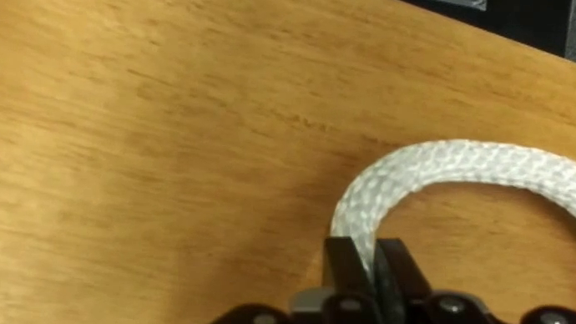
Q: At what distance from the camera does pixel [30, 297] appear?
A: 174 millimeters
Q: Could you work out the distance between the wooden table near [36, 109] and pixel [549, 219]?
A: 169 millimeters
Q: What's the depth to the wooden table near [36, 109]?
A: 180 millimeters
